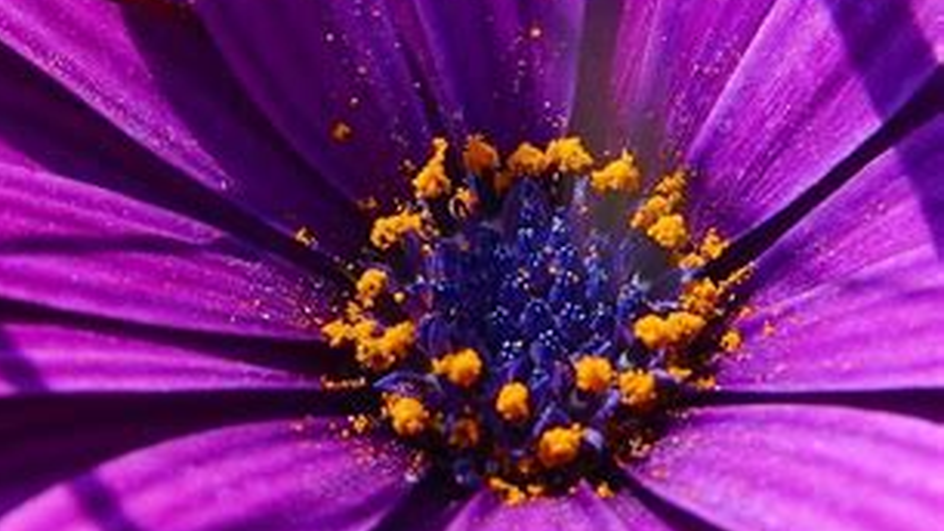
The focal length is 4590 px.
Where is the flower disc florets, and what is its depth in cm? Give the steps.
Location: (532, 313)
Edge pixels: (347, 381), (720, 254)
Size in pixels = sqrt((720 - 347)**2 + (381 - 254)**2) = 394 px
Real size ~ 1.4 cm
Distance from the camera = focal length * real size / size in pixels = 4590 * 1.4 / 394 = 16.3 cm
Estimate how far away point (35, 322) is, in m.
0.151
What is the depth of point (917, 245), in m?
0.154
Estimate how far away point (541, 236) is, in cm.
17.0
